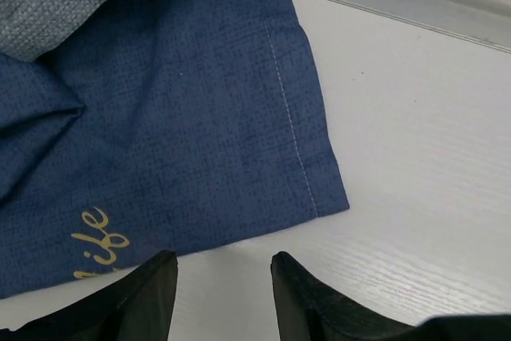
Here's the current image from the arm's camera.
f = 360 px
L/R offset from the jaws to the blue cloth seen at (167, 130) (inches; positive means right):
-1.3
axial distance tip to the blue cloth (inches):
3.3
